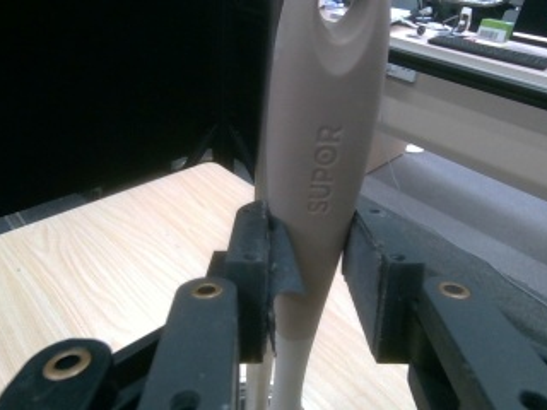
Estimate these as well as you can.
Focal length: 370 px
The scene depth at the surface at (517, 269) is 1.59 metres.
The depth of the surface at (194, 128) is 1.31 metres.
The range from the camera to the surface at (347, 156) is 0.08 metres.
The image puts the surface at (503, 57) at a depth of 1.45 metres.
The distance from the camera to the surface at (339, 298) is 0.52 metres.
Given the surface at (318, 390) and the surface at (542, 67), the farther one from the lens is the surface at (542, 67).
